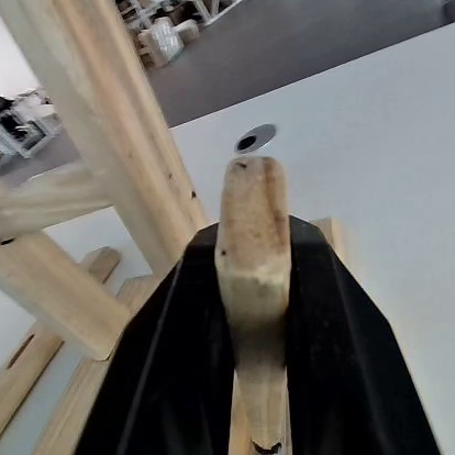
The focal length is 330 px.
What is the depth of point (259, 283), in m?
0.06
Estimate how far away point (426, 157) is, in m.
0.25
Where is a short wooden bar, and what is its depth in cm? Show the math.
Location: (255, 258)
Opposite edges: (223, 304), (288, 304)
Apparent span = 288 - 223 = 65 px
True span ~ 1.2 cm
Distance from the camera = focal length * true span / apparent span = 330 * 1.2 / 65 = 6.1 cm
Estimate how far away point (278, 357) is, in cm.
7.2
